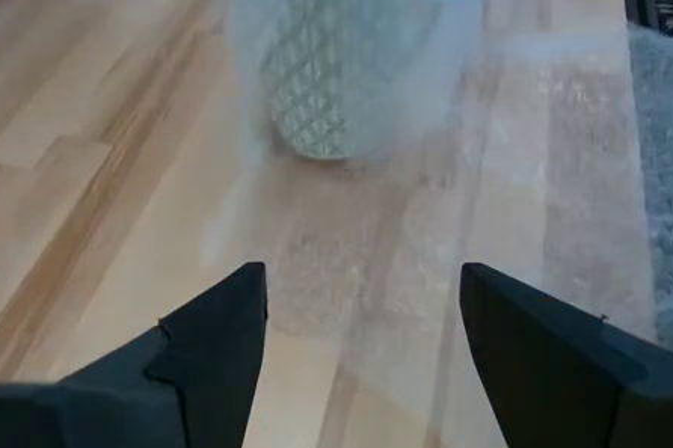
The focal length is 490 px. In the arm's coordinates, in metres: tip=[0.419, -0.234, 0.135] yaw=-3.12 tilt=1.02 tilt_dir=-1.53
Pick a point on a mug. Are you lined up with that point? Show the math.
Mug: at (328, 71)
Where the gripper would land, going straight down: (360, 432)
Error right in the picture ~ -0.010 m
Error up in the picture ~ 0.145 m
Picture right, in the arm's axes = (cos(yaw), sin(yaw)) = (cos(-3.12), sin(-3.12)) = (-1.000, -0.022)
Picture up, in the arm's axes = (-sin(yaw), cos(yaw)) = (0.022, -1.000)
Move = error right * picture right + error up * picture up = -0.010 * (-1.000, -0.022) + 0.145 * (0.022, -1.000) = (0.013, -0.145) m
New position = tip + move = (0.419, -0.234) + (0.013, -0.145) = (0.432, -0.379) m
Distance to move = sqrt(0.013**2 + (-0.145)**2) = 0.146 m
Lined up (within 0.02 m)? 0.146 >= 0.02, so no
